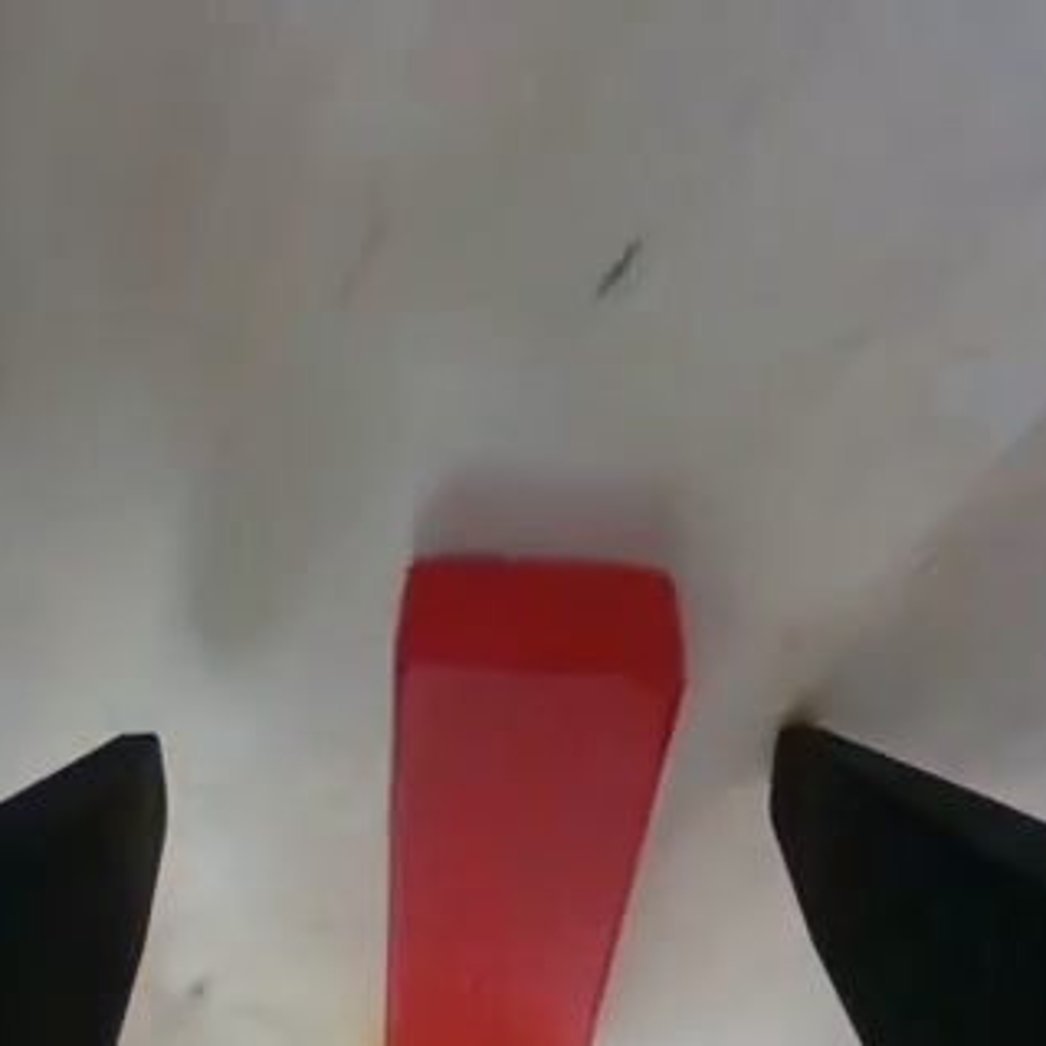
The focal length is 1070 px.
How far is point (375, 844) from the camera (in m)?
0.13
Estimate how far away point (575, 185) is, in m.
0.08
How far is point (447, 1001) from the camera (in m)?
0.12
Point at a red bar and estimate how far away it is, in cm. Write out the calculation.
Pixel: (526, 814)
Opposite edges: (394, 835), (640, 844)
Apparent span = sqrt((640 - 394)^2 + (844 - 835)^2) = 246 px
Real span: about 2.3 cm
Depth = focal length * real span / apparent span = 1070 * 2.3 / 246 = 10.0 cm
